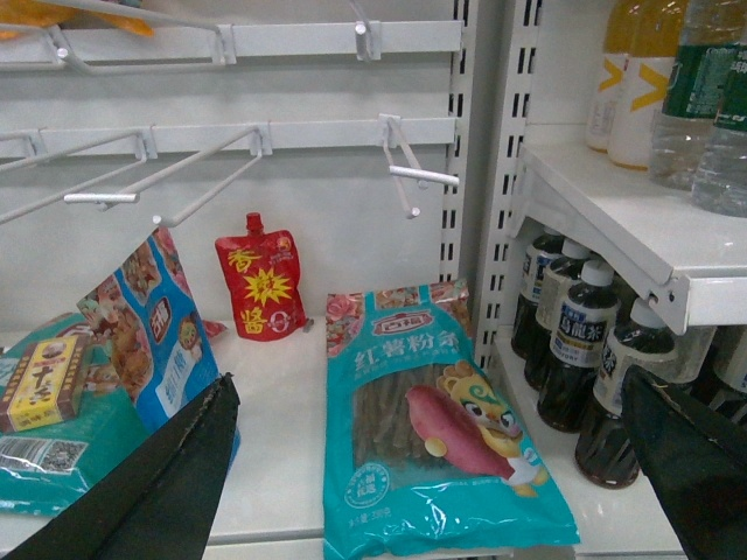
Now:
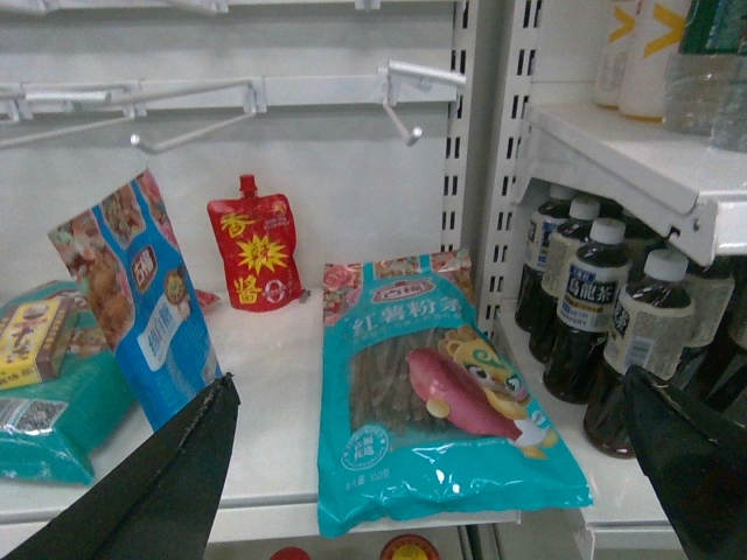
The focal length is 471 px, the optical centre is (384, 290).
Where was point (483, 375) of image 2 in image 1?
[479, 412]
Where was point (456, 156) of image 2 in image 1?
[454, 192]
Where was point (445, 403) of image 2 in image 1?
[442, 442]
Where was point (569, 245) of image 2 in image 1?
[561, 282]
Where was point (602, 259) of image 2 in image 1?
[592, 300]
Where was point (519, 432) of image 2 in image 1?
[512, 470]
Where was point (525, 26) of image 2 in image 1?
[520, 72]
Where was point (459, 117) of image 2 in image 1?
[456, 155]
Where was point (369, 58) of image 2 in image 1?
[370, 102]
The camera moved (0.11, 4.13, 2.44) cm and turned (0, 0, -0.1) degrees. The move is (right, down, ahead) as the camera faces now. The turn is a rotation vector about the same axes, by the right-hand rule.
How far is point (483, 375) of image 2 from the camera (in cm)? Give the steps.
In image 1: (479, 412)
Lens distortion: small
With the camera's turn undone = (479, 412) rotated by (0, 0, 0.1) degrees = (479, 412)
Disparity in y = 412 - 375 = 37 px
Pixels from centre = 412 - 290 = 122 px
Depth = (focal length · move down - pixels from centre · move ahead) / disparity = (471 · 4.13 - 122 · 2.44) / 37 = (1945.23 - 297.68) / 37 = 1647.55 / 37 = 44.5 cm
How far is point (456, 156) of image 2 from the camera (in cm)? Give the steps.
In image 1: (454, 192)
Lens distortion: small
With the camera's turn undone = (454, 192) rotated by (0, 0, 0.1) degrees = (454, 192)
Disparity in y = 192 - 156 = 36 px
Pixels from centre = 192 - 290 = -98 px
Depth = (focal length · move down - pixels from centre · move ahead) / disparity = (471 · 4.13 - (-98) · 2.44) / 36 = (1945.23 - (-239.12)) / 36 = 2184.35 / 36 = 60.7 cm
